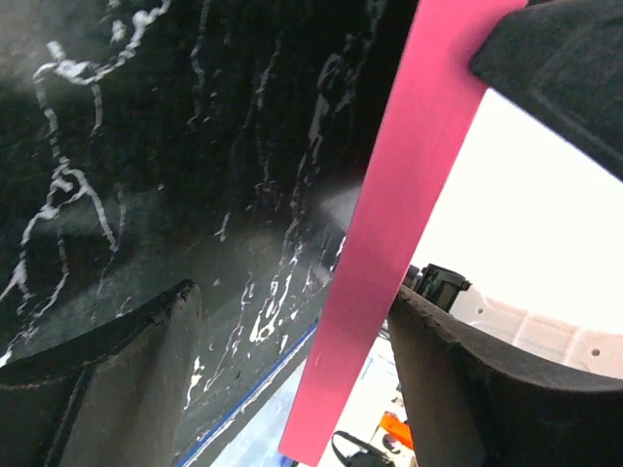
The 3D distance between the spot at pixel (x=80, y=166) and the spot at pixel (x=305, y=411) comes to twelve centimetres.
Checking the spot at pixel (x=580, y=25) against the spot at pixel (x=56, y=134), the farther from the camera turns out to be the spot at pixel (x=56, y=134).
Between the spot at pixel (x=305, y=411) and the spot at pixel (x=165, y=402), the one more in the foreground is the spot at pixel (x=165, y=402).
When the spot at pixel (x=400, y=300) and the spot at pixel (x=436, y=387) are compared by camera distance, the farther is the spot at pixel (x=400, y=300).
